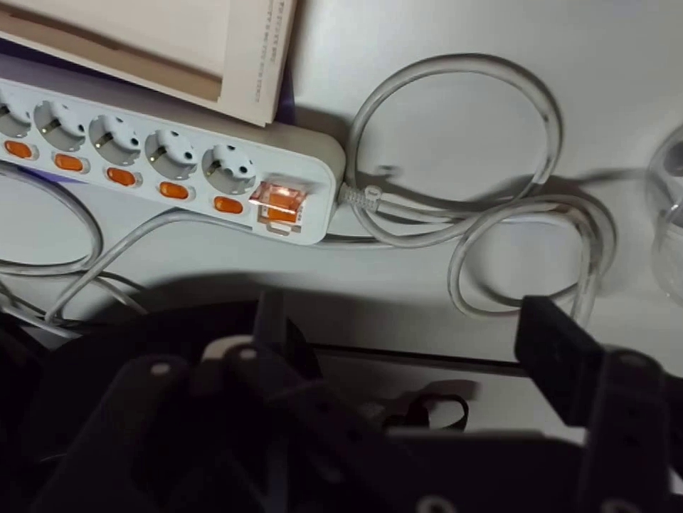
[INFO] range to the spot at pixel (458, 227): 393 millimeters
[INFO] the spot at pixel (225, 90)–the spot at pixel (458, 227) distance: 192 millimeters
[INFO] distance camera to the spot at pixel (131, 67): 340 millimeters
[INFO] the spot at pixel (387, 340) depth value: 502 millimeters
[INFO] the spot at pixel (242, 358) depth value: 116 millimeters
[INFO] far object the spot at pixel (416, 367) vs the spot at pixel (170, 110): The spot at pixel (416, 367)
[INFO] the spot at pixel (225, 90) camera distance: 331 millimeters
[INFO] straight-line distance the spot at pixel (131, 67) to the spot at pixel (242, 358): 293 millimeters
